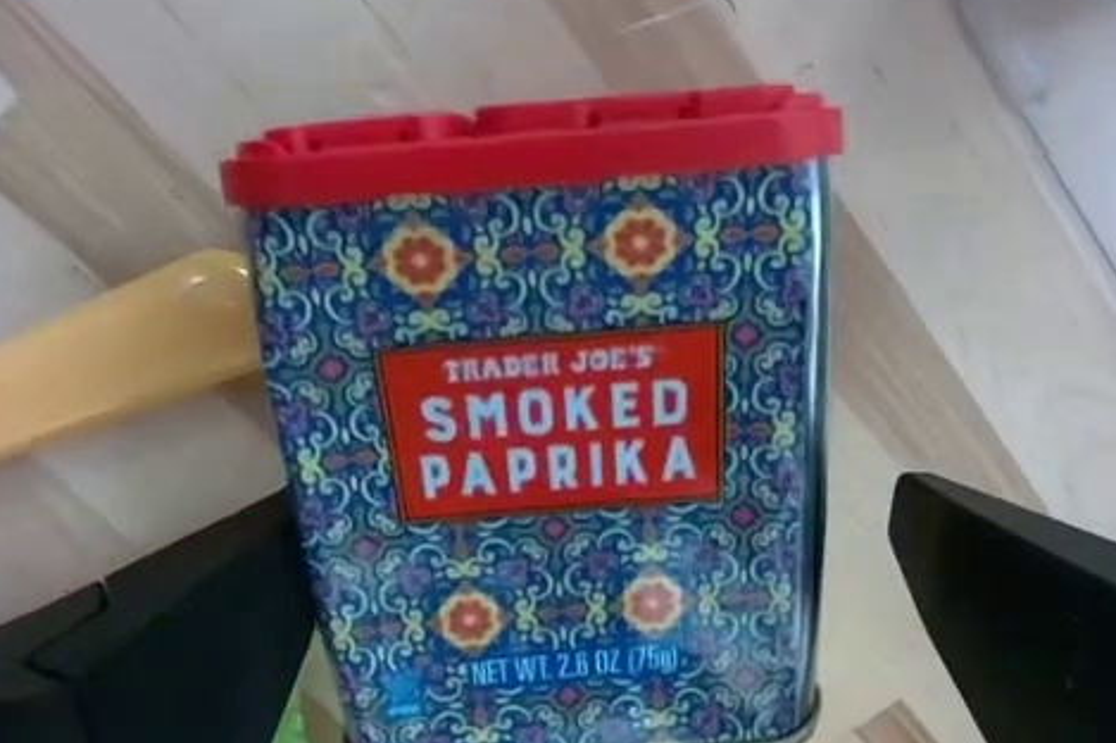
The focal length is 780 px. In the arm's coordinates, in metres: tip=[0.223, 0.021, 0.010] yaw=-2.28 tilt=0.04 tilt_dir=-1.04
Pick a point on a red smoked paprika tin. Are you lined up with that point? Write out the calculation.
Red smoked paprika tin: pixel (541, 263)
Spot straight below the gripper: (634, 519)
Offset right in the image ~ -0.013 m
Offset up in the image ~ 0.039 m
Image right, in the arm's axes = (cos(yaw), sin(yaw)) = (cos(-2.28), sin(-2.28)) = (-0.651, -0.759)
Image up, in the arm's axes = (-sin(yaw), cos(yaw)) = (0.759, -0.651)
Move = offset right * image right + offset up * image up = -0.013 * (-0.651, -0.759) + 0.039 * (0.759, -0.651) = (0.038, -0.016) m
New position = tip + move = (0.223, 0.021) + (0.038, -0.016) = (0.261, 0.005) m
Distance to move = sqrt(0.038**2 + (-0.016)**2) = 0.041 m
Lined up (within 0.02 m)? 0.041 >= 0.02, so no
